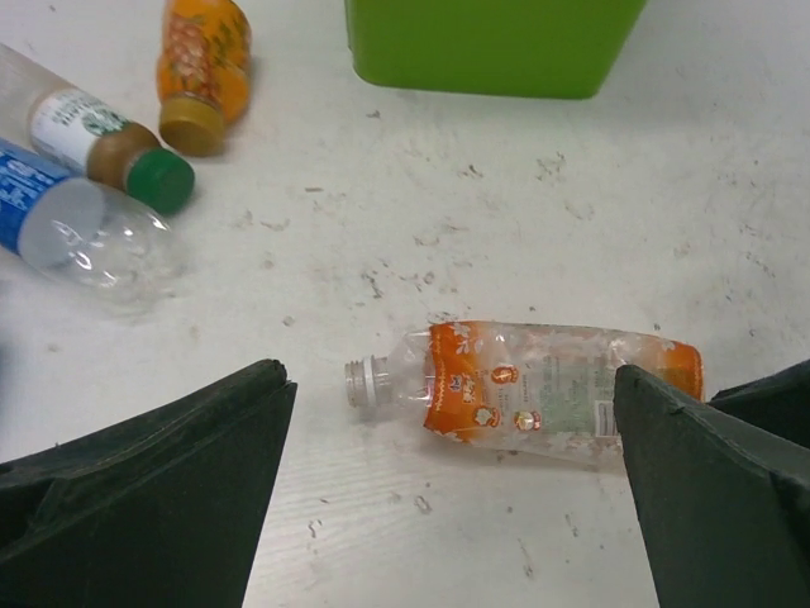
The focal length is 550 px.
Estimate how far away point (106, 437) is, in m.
0.091
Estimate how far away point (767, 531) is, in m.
0.072
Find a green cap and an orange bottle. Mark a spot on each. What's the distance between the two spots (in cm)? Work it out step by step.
Green cap: at (160, 183), depth ≈ 35.0 cm
Orange bottle: at (204, 82), depth ≈ 37.9 cm
Offset across the image ≈ 7.8 cm
Depth offset = 37.9 - 35.0 = 2.9 cm
Distance = √(offset across the image² + depth offset²) = √(7.8² + 2.9²) = 8.3 cm
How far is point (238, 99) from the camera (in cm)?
41.2
